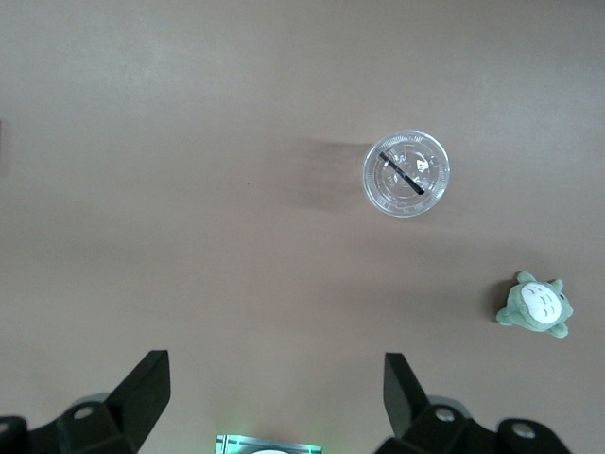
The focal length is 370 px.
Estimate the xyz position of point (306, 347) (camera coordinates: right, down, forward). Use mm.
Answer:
(3, 204, 627)

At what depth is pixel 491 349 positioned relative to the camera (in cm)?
63.1

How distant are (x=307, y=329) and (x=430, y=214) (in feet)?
0.906

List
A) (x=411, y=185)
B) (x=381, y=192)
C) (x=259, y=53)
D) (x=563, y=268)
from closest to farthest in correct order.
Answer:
1. (x=411, y=185)
2. (x=381, y=192)
3. (x=259, y=53)
4. (x=563, y=268)

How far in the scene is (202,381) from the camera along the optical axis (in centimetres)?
64.3

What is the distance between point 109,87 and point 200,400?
0.536m

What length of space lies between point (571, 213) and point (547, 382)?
31.0 cm

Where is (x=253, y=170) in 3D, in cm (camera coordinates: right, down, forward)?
(-7.7, -8.7, 55.0)

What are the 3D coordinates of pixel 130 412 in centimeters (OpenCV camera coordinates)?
(-5.6, 6.0, 11.7)

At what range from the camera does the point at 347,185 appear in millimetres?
558

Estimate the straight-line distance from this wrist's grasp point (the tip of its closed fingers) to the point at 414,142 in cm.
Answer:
32.6

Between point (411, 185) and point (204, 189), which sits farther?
point (204, 189)

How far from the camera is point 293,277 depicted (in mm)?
594

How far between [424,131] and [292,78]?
208mm

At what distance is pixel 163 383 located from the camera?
0.145m

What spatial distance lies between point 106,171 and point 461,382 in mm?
690

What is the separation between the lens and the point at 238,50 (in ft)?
1.668

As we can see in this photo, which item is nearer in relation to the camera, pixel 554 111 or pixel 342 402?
pixel 554 111

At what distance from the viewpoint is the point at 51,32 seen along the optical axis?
50.0 cm

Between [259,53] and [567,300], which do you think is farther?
[567,300]

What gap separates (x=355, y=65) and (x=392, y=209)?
0.746 feet

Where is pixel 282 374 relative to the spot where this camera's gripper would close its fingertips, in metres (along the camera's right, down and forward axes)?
(-0.029, 0.195, 0.476)

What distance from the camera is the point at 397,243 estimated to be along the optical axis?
1.907 ft

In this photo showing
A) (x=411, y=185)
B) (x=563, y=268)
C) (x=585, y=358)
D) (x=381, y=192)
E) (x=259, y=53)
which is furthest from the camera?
(x=585, y=358)

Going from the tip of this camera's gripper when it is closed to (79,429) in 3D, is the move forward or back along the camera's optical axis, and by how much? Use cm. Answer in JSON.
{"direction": "back", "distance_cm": 6.5}

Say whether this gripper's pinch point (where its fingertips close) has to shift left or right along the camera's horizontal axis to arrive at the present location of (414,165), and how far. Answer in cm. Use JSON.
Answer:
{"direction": "right", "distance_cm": 13.8}

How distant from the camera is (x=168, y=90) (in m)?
0.521
